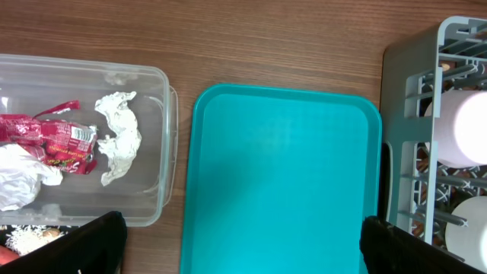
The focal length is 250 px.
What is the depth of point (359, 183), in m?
0.410
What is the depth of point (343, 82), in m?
0.415
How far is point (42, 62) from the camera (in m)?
0.281
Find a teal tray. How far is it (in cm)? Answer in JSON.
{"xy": [283, 186], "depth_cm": 39.9}
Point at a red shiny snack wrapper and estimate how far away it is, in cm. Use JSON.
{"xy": [58, 141], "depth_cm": 34.9}
